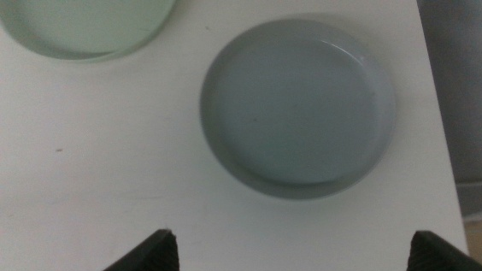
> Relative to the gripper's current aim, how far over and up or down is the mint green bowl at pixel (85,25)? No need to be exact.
left by 207mm, then up by 55mm
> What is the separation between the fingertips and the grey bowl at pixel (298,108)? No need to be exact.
284mm
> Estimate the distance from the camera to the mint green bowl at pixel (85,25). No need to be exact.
412mm
